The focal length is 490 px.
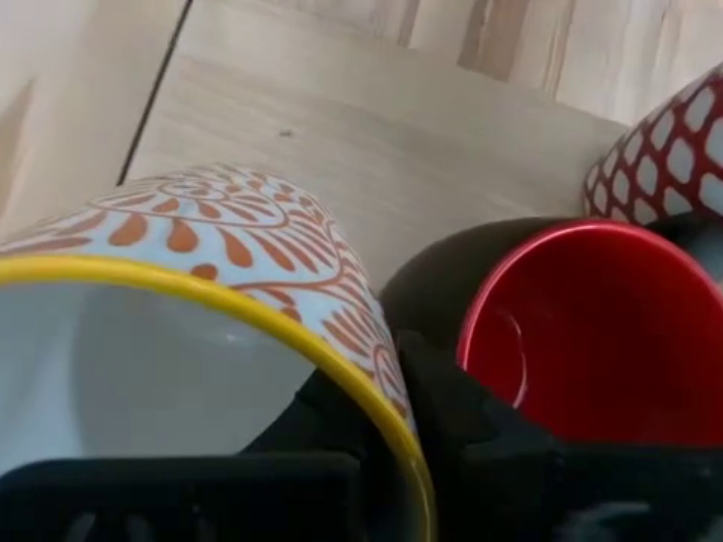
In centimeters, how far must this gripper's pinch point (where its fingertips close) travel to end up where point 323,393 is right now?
3.7

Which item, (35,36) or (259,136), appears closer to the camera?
(259,136)

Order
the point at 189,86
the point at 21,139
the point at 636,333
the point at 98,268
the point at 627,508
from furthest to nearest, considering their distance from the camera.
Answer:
the point at 21,139
the point at 189,86
the point at 636,333
the point at 98,268
the point at 627,508

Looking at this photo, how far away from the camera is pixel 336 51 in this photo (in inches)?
9.65

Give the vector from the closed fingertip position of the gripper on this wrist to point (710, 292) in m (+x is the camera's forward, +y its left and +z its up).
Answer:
(0.031, -0.092, 0.013)

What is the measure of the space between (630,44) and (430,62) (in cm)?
17.4

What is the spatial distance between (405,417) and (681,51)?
387mm

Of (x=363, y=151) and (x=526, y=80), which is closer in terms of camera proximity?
(x=363, y=151)

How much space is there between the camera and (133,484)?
34 mm

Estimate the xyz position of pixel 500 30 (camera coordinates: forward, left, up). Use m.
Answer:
(0.319, -0.089, 0.154)

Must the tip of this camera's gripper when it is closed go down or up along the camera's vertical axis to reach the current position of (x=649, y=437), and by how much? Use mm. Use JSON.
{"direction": "down", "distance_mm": 35}

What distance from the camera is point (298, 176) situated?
9.13 inches

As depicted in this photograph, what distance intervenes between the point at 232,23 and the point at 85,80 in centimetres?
9.4

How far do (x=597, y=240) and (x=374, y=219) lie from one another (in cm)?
11.1

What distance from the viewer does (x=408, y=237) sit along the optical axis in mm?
238

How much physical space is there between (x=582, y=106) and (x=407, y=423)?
31.6cm

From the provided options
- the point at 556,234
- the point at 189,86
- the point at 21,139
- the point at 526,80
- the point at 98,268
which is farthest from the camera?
the point at 526,80

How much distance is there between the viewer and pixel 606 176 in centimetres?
24.3

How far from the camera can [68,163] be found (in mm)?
252

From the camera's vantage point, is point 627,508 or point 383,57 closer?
point 627,508

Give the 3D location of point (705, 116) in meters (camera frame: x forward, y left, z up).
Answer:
(0.182, -0.123, 0.055)

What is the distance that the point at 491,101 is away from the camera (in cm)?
25.8

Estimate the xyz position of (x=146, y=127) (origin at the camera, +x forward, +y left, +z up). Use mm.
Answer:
(221, 100, 67)

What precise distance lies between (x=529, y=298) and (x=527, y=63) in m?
0.191

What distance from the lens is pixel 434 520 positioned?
0.068 metres

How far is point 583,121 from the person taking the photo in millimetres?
267

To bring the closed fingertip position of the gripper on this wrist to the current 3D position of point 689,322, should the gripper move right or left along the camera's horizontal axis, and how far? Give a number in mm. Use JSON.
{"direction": "right", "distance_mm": 93}
